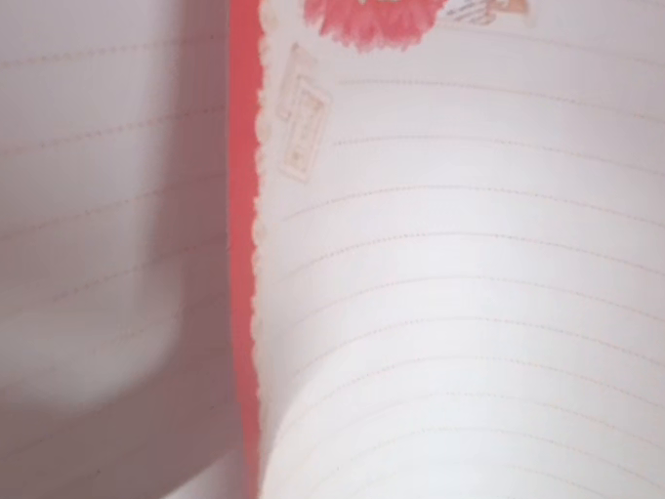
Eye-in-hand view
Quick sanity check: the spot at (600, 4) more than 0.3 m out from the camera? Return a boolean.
false
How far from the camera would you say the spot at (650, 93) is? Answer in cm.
11.8 cm
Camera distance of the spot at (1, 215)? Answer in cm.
7.3 cm
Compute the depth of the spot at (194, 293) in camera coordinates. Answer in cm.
9.7 cm
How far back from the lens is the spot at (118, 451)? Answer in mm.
99 mm
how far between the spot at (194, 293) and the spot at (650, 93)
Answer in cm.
8.6 cm
